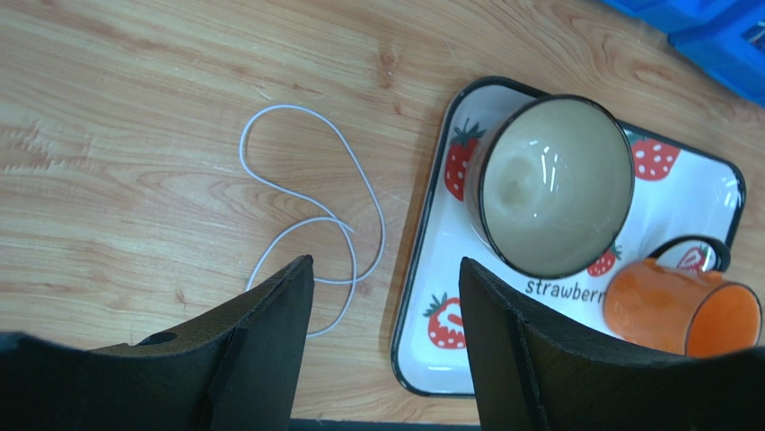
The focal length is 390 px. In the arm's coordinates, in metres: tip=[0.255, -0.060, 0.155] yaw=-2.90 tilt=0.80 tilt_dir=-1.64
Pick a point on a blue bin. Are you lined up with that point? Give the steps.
Blue bin: pixel (724, 45)
Spot straight below the gripper: (327, 218)
Error right in the picture ≈ 0.306 m
Error up in the picture ≈ 0.139 m
Picture right, in the arm's axes = (cos(yaw), sin(yaw)) = (cos(-2.90), sin(-2.90)) = (-0.971, -0.239)
Picture up, in the arm's axes = (-sin(yaw), cos(yaw)) = (0.239, -0.971)
Move = error right * picture right + error up * picture up = 0.306 * (-0.971, -0.239) + 0.139 * (0.239, -0.971) = (-0.264, -0.208) m
Goal = tip + move = (0.255, -0.060) + (-0.264, -0.208) = (-0.009, -0.268) m
Length of the move = sqrt((-0.264)^2 + (-0.208)^2) = 0.336 m
Lined up (within 0.02 m)? 0.336 >= 0.02, so no
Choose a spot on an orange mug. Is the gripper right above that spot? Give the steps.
Orange mug: pixel (678, 312)
Spot straight below the gripper: (327, 218)
Error right in the picture ≈ 0.272 m
Error up in the picture ≈ -0.074 m
Picture right, in the arm's axes = (cos(yaw), sin(yaw)) = (cos(-2.90), sin(-2.90)) = (-0.971, -0.239)
Picture up, in the arm's axes = (-sin(yaw), cos(yaw)) = (0.239, -0.971)
Move = error right * picture right + error up * picture up = 0.272 * (-0.971, -0.239) + (-0.074) * (0.239, -0.971) = (-0.282, 0.007) m
Goal = tip + move = (0.255, -0.060) + (-0.282, 0.007) = (-0.027, -0.053) m
Length of the move = sqrt((-0.282)^2 + 0.007^2) = 0.282 m
Lined up (within 0.02 m)? 0.282 >= 0.02, so no
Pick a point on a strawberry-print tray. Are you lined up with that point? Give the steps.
Strawberry-print tray: pixel (689, 183)
Spot straight below the gripper: (327, 218)
Error right in the picture ≈ 0.365 m
Error up in the picture ≈ 0.027 m
Picture right, in the arm's axes = (cos(yaw), sin(yaw)) = (cos(-2.90), sin(-2.90)) = (-0.971, -0.239)
Picture up, in the arm's axes = (-sin(yaw), cos(yaw)) = (0.239, -0.971)
Move = error right * picture right + error up * picture up = 0.365 * (-0.971, -0.239) + 0.027 * (0.239, -0.971) = (-0.348, -0.113) m
Goal = tip + move = (0.255, -0.060) + (-0.348, -0.113) = (-0.093, -0.173) m
Length of the move = sqrt((-0.348)^2 + (-0.113)^2) = 0.366 m
Lined up (within 0.02 m)? 0.366 >= 0.02, so no
